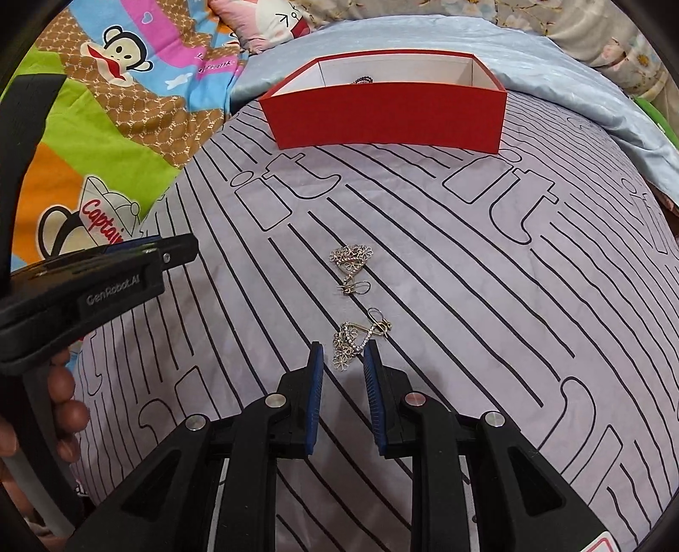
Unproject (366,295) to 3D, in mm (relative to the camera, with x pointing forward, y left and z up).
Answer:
(154, -15, -6)

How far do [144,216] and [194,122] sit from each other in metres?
0.24

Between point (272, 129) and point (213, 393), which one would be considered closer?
point (213, 393)

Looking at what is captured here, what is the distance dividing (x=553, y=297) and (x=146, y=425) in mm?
294

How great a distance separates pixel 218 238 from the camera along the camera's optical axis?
8.08 inches

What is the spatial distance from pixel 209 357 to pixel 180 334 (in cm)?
3.7

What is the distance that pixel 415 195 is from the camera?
0.598 ft

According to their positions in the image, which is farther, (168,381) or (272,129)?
(272,129)

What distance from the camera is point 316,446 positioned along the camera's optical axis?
117mm

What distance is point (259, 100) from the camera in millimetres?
201

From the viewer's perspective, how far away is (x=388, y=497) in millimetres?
95

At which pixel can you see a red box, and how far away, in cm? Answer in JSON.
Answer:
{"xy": [382, 114], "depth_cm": 19.3}

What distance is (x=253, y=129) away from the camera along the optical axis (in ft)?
1.00

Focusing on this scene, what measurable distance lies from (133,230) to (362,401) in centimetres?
36.5

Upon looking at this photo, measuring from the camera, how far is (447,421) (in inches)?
2.57

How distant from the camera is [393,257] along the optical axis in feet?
0.53

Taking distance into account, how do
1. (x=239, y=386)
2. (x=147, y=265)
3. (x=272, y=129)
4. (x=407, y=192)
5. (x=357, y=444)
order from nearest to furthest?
(x=147, y=265) < (x=357, y=444) < (x=239, y=386) < (x=407, y=192) < (x=272, y=129)

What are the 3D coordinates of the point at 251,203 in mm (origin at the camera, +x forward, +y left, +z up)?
(217, 79, 73)
